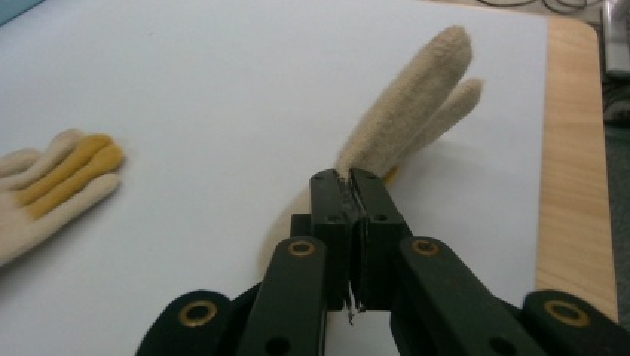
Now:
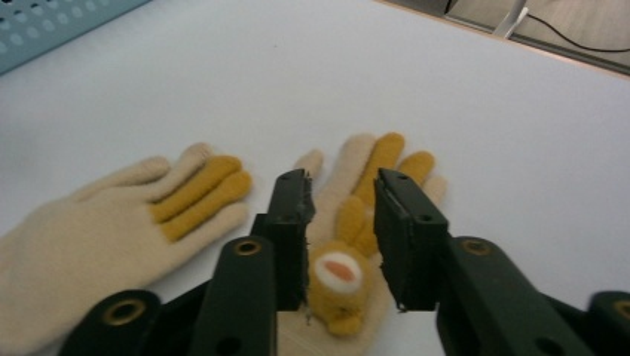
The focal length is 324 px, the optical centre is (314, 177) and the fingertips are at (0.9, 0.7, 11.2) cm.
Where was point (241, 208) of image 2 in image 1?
[111, 178]
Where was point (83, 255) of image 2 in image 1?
out of view
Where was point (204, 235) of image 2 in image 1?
[70, 206]
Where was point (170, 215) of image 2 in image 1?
[35, 197]
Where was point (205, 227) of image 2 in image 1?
[72, 200]
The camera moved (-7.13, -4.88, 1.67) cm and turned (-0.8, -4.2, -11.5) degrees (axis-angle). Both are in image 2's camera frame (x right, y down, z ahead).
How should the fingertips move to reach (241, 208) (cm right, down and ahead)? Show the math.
In image 1: (111, 178)
Lens distortion: small
Corrected for the turn = (111, 178) rotated by (0.8, 4.2, 11.5) degrees = (146, 137)
Disparity in x = 146 - 241 = -95 px
Pixels from centre = 146 - 314 = -168 px
Depth = (focal length * move right - pixels from centre * move ahead) / disparity = (324 * (-7.13) - (-168) * 1.67) / (-95) = (-2310.12 - (-280.56)) / (-95) = -2029.56 / (-95) = 21.4 cm
Right of the camera = (x - centre x) * depth / focal length = (241 - 314) * 21.4 / 324 = -4.8 cm
Down from the camera = (y - centre y) * depth / focal length = (208 - 177) * 21.4 / 324 = 2.0 cm
From the fingertips = (right, down, depth) - fingertips = (-4.8, 2.0, 21.4) - (0.9, 0.7, 11.2) = (-5.7, 1.3, 10.2) cm
Would the fingertips close on that exact spot? no
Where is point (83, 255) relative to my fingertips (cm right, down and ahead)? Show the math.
In image 1: out of view, so can't triangulate
Depth ≈ 17.3 cm
Right of the camera = (x - centre x) * depth / focal length = (83 - 314) * 17.3 / 324 = -12.3 cm
Down from the camera = (y - centre y) * depth / focal length = (255 - 177) * 17.3 / 324 = 4.2 cm
From the fingertips = (right, down, depth) - fingertips = (-12.3, 4.2, 17.3) - (0.9, 0.7, 11.2) = (-13.2, 3.5, 6.1) cm
Would the fingertips close on that exact spot? no
